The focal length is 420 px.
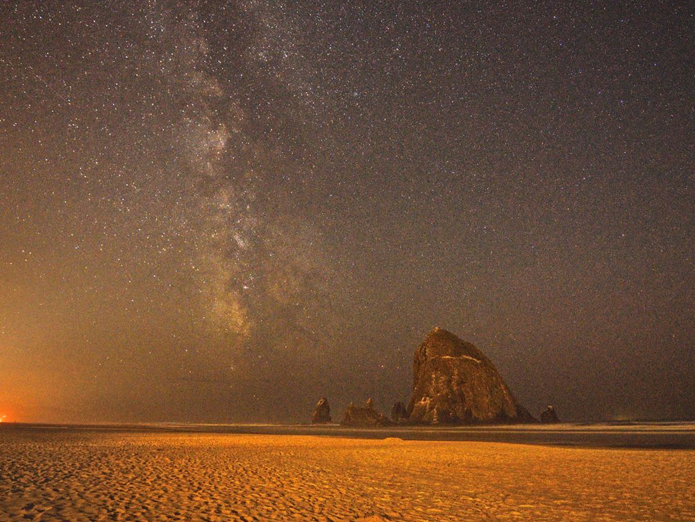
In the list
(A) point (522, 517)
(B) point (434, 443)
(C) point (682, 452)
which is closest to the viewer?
(A) point (522, 517)

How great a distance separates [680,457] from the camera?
862 inches

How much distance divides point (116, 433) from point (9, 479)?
110 feet

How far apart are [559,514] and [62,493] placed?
11.9 metres

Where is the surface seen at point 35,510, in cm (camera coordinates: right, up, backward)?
(-638, -509, -850)

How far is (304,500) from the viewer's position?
35.6 ft

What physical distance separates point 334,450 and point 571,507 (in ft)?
56.2

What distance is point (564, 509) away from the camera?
10482 millimetres

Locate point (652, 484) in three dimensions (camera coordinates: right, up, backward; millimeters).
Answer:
(9554, -7010, -14044)

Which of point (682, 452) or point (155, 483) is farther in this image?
point (682, 452)

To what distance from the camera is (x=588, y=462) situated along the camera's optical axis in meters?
19.7

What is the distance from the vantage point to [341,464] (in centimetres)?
1839

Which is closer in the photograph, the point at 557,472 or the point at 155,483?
the point at 155,483

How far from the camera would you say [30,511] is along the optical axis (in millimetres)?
8413

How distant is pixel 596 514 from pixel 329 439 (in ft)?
98.0

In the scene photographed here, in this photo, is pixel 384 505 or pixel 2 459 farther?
pixel 2 459

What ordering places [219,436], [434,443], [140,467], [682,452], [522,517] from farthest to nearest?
[219,436], [434,443], [682,452], [140,467], [522,517]

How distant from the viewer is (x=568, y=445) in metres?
30.3

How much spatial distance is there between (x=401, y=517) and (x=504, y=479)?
674 centimetres

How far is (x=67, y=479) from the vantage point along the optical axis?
12.4 m

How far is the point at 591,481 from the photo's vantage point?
14565 millimetres

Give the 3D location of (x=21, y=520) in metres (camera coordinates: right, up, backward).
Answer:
(-6.08, -4.81, -7.73)

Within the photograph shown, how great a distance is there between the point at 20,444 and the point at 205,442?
11480mm
